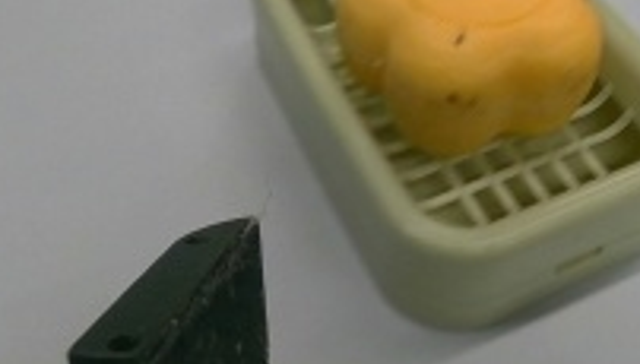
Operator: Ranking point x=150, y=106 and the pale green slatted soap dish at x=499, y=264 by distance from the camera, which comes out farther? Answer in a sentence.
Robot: Between point x=150, y=106 and the pale green slatted soap dish at x=499, y=264, the more distant from the lens is point x=150, y=106.
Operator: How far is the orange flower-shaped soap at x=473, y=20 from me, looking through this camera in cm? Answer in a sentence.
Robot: From the viewpoint of this photo, the orange flower-shaped soap at x=473, y=20 is 14.9 cm away.
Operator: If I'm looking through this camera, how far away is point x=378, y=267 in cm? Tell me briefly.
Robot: The depth of point x=378, y=267 is 16.2 cm.
